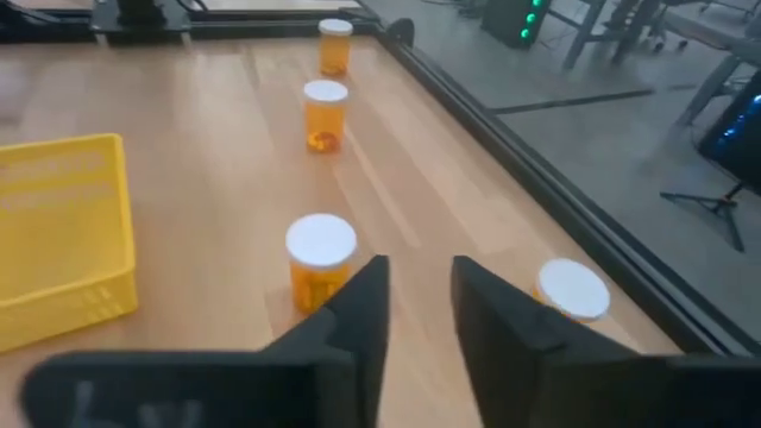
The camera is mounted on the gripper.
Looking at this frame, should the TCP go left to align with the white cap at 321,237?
yes

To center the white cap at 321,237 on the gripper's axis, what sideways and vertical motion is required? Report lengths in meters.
Left: 0.047 m / down: 0.044 m.

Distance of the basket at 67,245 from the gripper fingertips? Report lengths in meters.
Roughly 0.303 m.

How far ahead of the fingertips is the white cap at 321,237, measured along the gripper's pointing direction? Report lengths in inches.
About 4.9 in.

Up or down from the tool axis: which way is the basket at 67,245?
Down.

